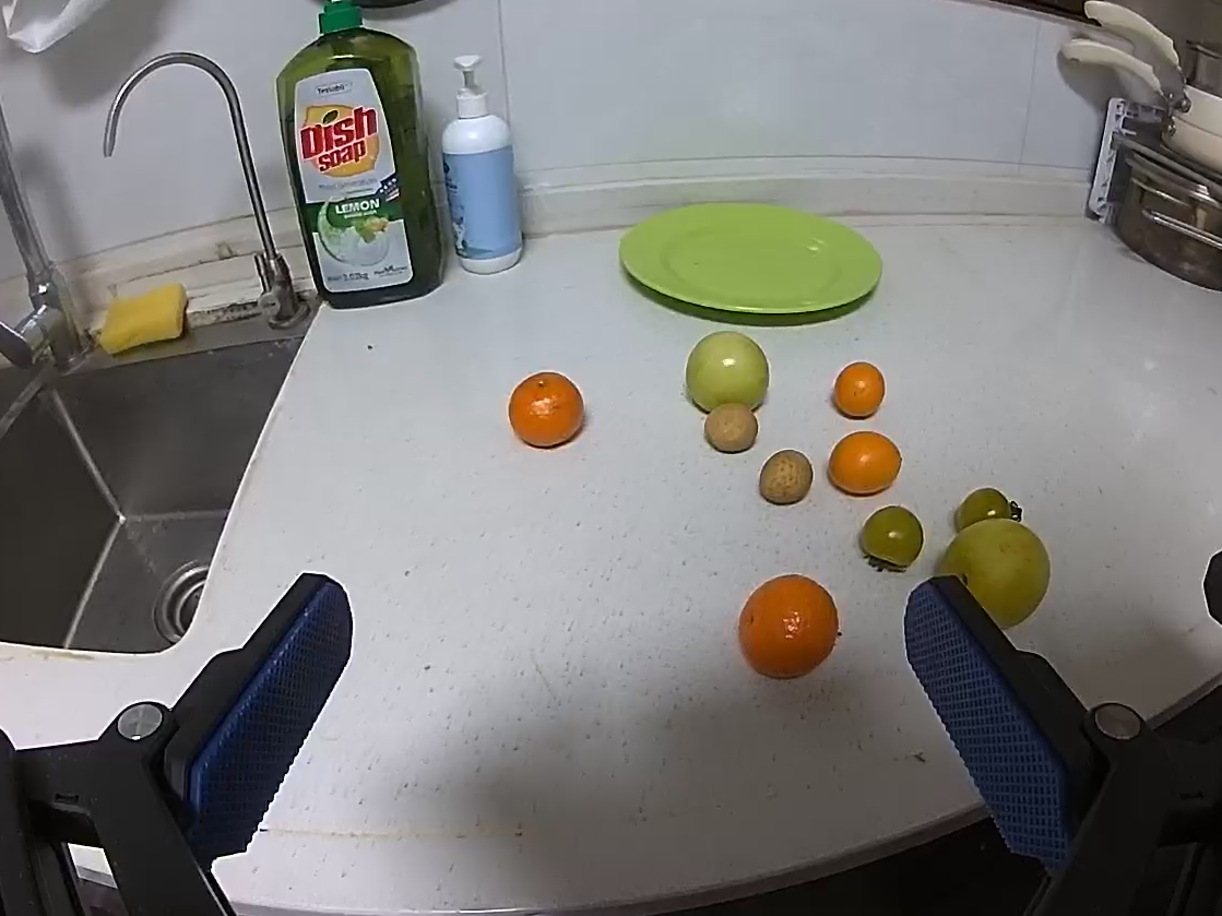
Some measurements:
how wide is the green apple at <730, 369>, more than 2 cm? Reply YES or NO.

YES

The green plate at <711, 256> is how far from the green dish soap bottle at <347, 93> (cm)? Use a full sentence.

A straight line from the green dish soap bottle at <347, 93> to the green plate at <711, 256> would be 33.0 cm long.

